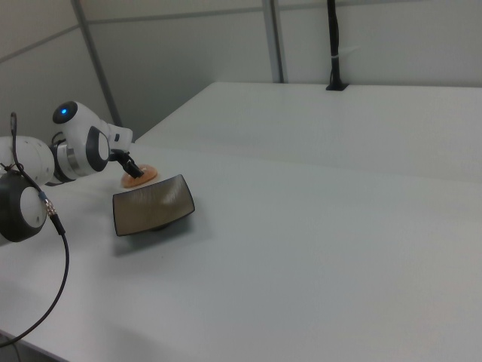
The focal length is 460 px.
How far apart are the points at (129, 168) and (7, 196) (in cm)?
59.5
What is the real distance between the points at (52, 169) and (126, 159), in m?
0.408
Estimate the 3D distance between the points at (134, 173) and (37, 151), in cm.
47.6
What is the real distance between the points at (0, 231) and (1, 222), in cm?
1.6
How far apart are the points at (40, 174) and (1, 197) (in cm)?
16.9
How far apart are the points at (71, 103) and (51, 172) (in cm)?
27.0
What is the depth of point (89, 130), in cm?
112.5
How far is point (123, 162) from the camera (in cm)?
131.4
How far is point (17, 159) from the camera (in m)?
0.821
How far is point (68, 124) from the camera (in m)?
1.093
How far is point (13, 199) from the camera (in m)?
0.721
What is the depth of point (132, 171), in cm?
132.4
